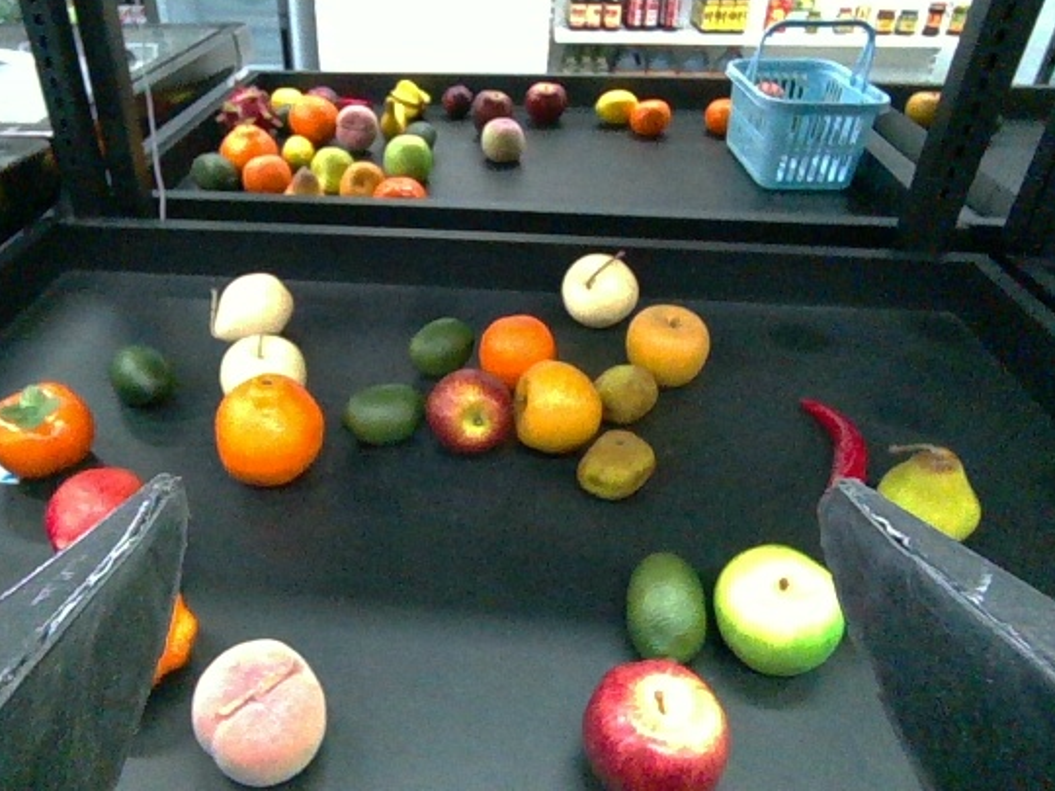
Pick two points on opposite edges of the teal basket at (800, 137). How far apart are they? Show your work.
Physical size ≈ 25.7 cm
Opposite edges: (733, 105), (887, 105)
Size in pixels = 887 - 733 = 154 px
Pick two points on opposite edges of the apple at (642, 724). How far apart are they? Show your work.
Physical size ≈ 8.2 cm
Opposite edges: (583, 724), (727, 724)
Size in pixels = 727 - 583 = 144 px
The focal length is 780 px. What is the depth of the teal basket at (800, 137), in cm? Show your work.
Distance = focal length · physical size / size in pixels = 780 · 25.7 / 154 = 130.2 cm
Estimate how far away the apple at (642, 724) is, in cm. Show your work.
Distance = focal length · physical size / size in pixels = 780 · 8.2 / 144 = 44.4 cm
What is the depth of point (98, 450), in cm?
75.2
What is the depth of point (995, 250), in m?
1.02
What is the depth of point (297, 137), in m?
1.45
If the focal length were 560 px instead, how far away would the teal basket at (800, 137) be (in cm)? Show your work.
Distance = focal length · physical size / size in pixels = 560 · 25.7 / 154 = 93.5 cm
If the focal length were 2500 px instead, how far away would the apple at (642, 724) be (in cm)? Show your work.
Distance = focal length · physical size / size in pixels = 2500 · 8.2 / 144 = 142.4 cm
